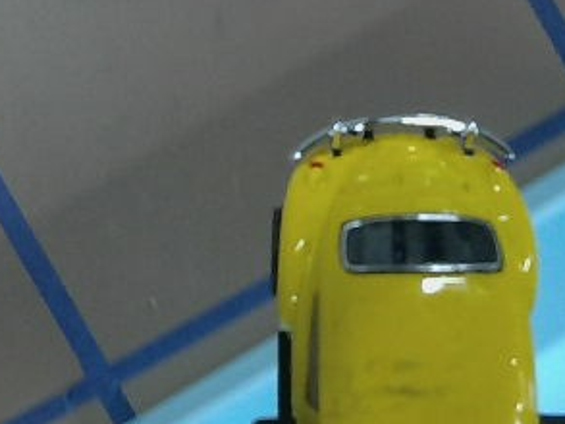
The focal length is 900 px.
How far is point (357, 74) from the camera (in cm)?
38.0
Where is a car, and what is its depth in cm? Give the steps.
Position in the image: (405, 243)
Endpoints: (286, 366), (533, 359)
Size in pixels = sqrt((533 - 286)^2 + (366 - 359)^2) = 247 px
True size: about 4.0 cm
Depth = focal length * true size / size in pixels = 900 * 4.0 / 247 = 14.6 cm
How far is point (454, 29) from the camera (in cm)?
38.2
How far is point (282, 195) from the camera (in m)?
0.378
